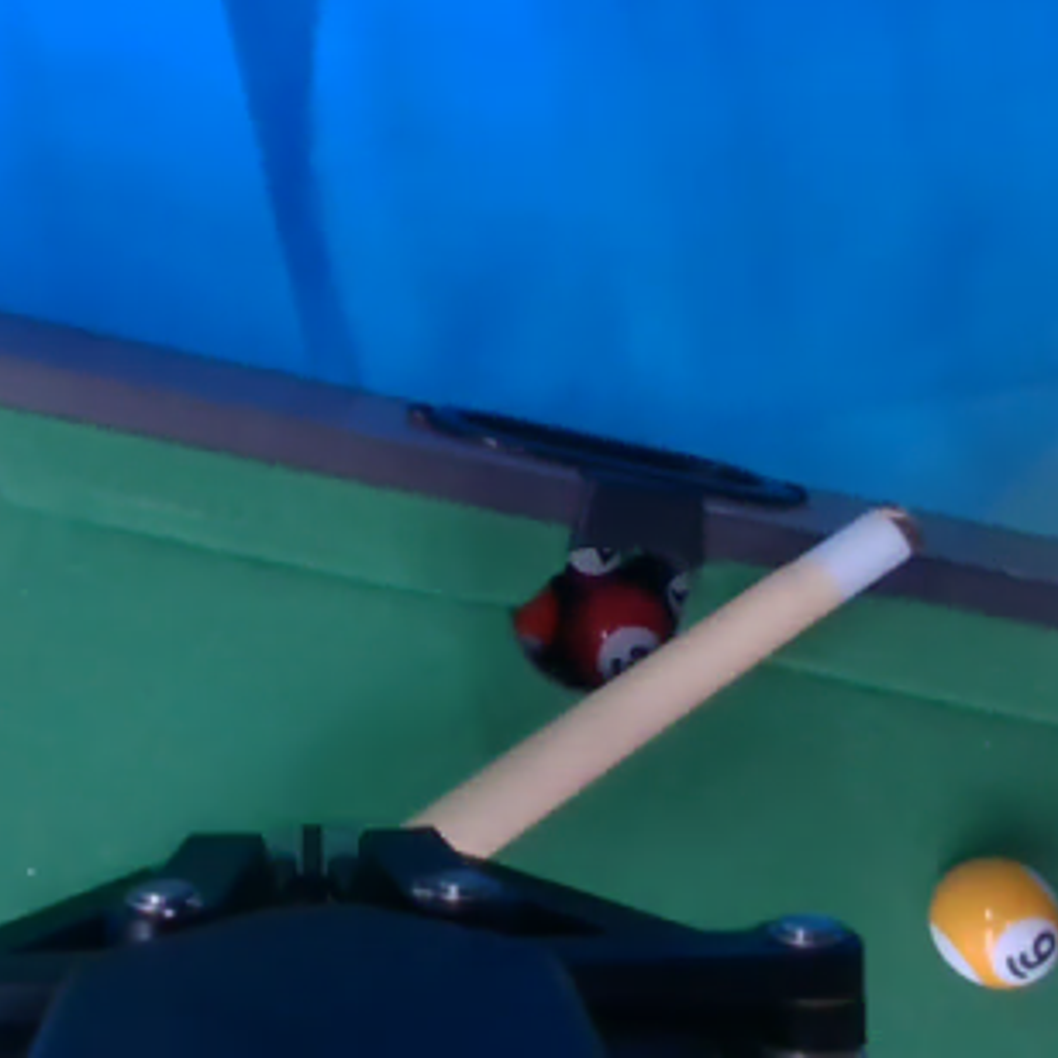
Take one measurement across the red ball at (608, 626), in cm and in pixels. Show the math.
Actual size ≈ 2.4 cm
Opposite edges: (568, 653), (657, 594)
Size in pixels = √((657 - 568)² + (653 - 594)²) = 107 px
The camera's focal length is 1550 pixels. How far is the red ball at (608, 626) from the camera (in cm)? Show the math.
Depth = focal length × actual size / size in pixels = 1550 × 2.4 / 107 = 34.8 cm
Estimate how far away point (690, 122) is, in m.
0.357
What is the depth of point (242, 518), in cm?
29.5
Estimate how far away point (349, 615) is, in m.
0.315
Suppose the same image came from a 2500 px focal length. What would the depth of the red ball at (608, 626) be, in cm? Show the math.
Depth = focal length × actual size / size in pixels = 2500 × 2.4 / 107 = 56.1 cm
